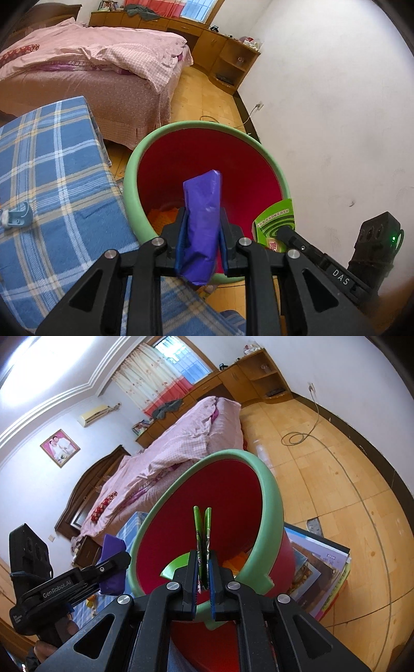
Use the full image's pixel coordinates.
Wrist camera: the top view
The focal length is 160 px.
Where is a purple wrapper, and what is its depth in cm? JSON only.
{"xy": [203, 214], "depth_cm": 9.3}
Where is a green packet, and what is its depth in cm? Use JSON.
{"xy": [276, 220], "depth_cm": 17.0}
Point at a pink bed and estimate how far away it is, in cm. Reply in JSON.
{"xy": [90, 65], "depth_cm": 44.0}
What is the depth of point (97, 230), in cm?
12.4
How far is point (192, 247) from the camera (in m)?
0.085
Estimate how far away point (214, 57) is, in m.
2.161
